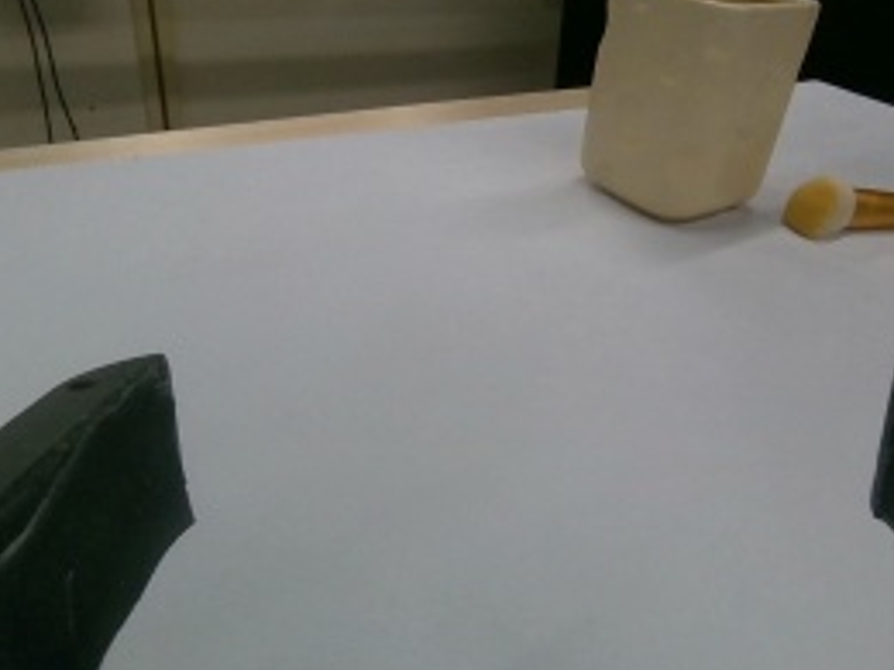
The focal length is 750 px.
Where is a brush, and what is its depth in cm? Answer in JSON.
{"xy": [830, 207], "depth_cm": 38.4}
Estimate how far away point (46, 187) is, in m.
0.360
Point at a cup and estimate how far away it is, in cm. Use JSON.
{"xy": [699, 60], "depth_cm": 33.9}
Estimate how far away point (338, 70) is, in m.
1.624
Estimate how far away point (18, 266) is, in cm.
30.0
